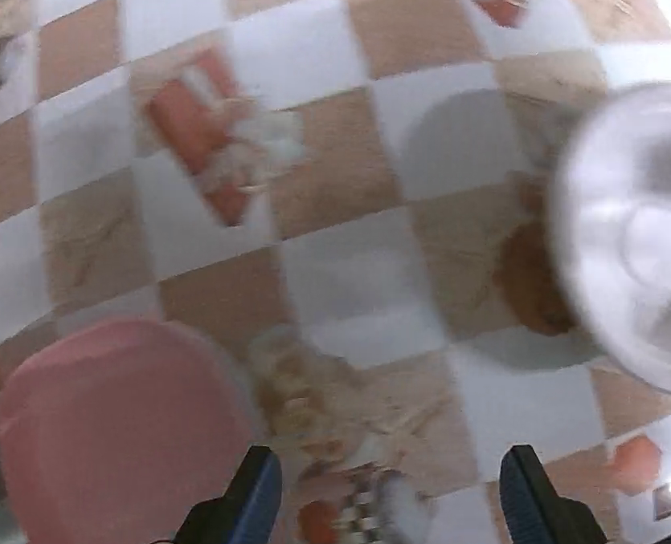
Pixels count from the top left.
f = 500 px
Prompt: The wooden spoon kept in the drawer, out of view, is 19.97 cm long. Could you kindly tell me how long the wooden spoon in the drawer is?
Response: 19.97 cm

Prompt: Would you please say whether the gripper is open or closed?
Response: The gripper is open, with a gap between its two fingers.

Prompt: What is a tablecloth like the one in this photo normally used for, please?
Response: Covering and protecting a table

Prompt: Next: the pink plate located at (120, 443) or the spot at (118, 249), which is closer to the camera?
Response: The pink plate located at (120, 443).

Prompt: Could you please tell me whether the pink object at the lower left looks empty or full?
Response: The pink object looks empty.

Prompt: What is the Euclidean distance between the spot at (636, 473) and the spot at (533, 76), in cm?
Response: 21 centimeters.

